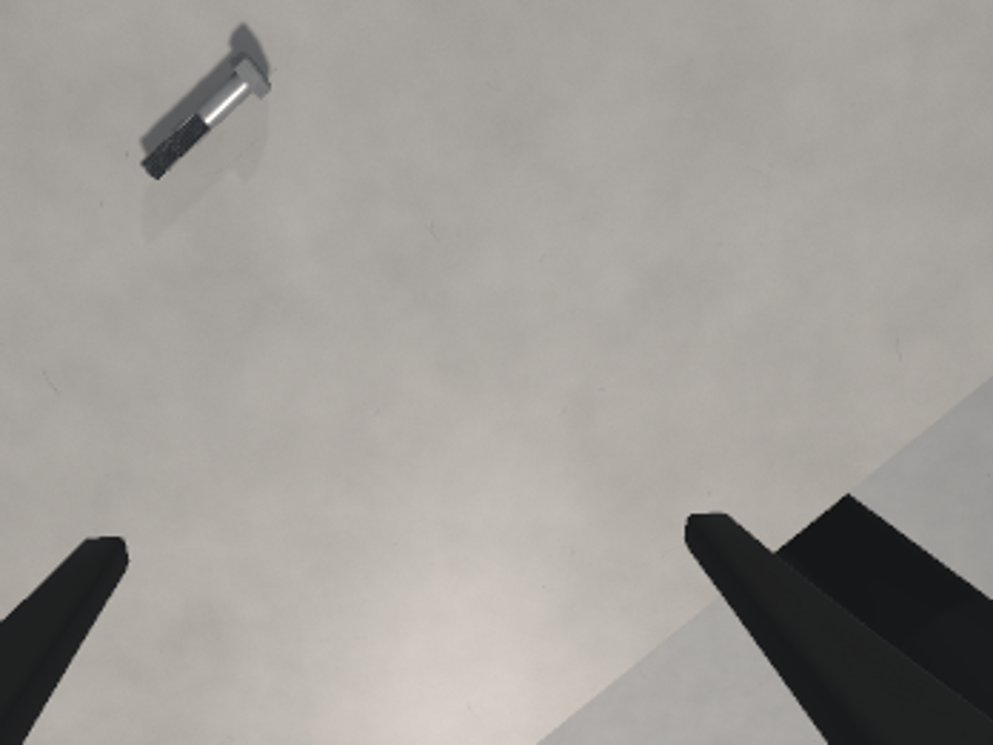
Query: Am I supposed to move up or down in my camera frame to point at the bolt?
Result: up
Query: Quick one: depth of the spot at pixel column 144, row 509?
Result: roughly 38.3 centimeters
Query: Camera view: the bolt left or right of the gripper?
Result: left
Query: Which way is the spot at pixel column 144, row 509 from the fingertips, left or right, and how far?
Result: left by 12.3 centimeters
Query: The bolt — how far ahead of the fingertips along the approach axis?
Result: roughly 22.5 centimeters
